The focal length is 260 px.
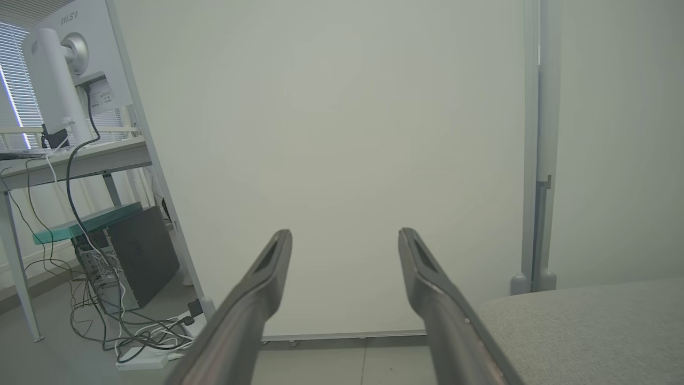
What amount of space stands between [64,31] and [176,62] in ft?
1.553

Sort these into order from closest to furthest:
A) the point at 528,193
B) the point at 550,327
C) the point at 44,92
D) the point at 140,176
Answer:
the point at 550,327, the point at 528,193, the point at 44,92, the point at 140,176

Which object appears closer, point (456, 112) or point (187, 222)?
point (456, 112)

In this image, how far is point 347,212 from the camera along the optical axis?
719 millimetres

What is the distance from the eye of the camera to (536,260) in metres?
0.692

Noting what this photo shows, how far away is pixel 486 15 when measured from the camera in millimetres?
560

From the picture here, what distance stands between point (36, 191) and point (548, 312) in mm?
2813

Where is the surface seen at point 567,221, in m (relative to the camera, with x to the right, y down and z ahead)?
(0.588, 0.075, 0.657)

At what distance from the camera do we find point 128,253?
1.289 metres

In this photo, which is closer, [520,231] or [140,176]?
[520,231]

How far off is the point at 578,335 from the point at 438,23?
0.618m

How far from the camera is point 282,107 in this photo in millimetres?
661

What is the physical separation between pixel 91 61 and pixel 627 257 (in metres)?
1.599

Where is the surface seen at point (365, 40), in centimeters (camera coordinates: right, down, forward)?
(6.4, -34.5, 59.9)

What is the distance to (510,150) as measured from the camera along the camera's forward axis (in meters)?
0.632

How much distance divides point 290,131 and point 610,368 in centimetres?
68.2

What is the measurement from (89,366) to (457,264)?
135.2 cm

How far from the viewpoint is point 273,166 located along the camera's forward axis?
706mm

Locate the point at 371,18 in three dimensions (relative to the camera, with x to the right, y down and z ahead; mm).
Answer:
(77, -388, 585)

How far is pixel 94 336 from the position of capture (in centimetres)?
111.9

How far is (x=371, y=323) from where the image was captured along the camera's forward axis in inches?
31.68

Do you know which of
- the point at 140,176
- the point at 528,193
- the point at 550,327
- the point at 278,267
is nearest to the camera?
the point at 278,267

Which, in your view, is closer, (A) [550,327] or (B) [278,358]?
(A) [550,327]
